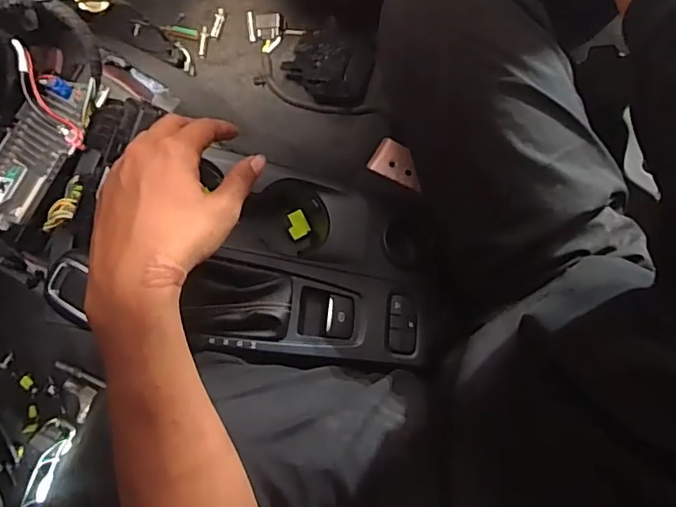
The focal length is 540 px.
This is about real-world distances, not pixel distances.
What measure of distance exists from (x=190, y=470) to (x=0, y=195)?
347mm

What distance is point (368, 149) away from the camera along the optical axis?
2.827ft

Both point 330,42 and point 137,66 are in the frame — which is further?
point 330,42

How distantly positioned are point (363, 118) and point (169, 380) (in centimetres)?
66.0

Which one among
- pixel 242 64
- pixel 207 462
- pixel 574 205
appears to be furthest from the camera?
pixel 242 64

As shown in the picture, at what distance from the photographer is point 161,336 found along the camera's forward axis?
32.2 centimetres

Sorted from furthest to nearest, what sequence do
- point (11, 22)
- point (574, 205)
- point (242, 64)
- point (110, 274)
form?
point (242, 64)
point (11, 22)
point (574, 205)
point (110, 274)

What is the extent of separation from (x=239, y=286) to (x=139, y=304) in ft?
0.69

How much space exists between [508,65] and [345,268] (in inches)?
10.05

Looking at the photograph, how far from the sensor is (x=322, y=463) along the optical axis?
0.44 m

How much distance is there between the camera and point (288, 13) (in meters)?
0.92

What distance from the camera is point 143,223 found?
32.5cm

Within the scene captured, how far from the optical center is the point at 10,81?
530mm

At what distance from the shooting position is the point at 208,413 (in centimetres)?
36.7

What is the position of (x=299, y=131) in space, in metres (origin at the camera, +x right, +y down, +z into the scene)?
(-0.061, -0.196, 0.861)

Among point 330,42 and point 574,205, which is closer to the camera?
point 574,205

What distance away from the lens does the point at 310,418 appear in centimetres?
45.2

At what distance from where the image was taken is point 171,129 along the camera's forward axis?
368 millimetres

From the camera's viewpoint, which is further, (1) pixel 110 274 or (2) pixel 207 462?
(2) pixel 207 462

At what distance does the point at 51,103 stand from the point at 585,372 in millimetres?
562

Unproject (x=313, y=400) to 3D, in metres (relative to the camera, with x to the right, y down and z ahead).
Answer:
(-0.021, 0.127, 0.461)

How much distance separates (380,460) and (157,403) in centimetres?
21.8

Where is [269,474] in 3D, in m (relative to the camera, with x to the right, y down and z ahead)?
(-0.054, 0.174, 0.422)
